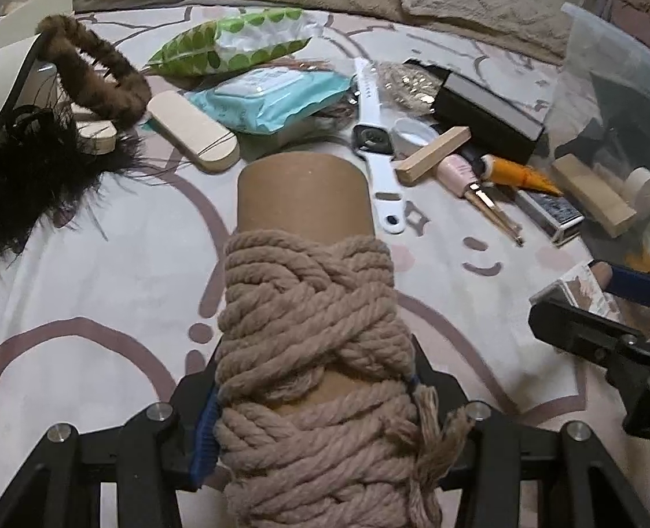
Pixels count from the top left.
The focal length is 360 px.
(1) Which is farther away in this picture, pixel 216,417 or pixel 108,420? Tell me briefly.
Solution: Of pixel 216,417 and pixel 108,420, the one sitting further away is pixel 108,420.
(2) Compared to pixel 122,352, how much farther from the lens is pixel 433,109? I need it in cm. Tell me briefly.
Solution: Pixel 433,109 sits deeper in the scene than pixel 122,352, by 17.6 cm.
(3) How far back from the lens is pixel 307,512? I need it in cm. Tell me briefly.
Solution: Along the camera's viewing axis, pixel 307,512 is 6.6 cm out.
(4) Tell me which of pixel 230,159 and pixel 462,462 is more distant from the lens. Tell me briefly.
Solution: Of pixel 230,159 and pixel 462,462, the one sitting further away is pixel 230,159.
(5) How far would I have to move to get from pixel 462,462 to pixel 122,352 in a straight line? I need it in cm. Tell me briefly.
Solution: The segment joining pixel 462,462 and pixel 122,352 has a length of 16.8 cm.
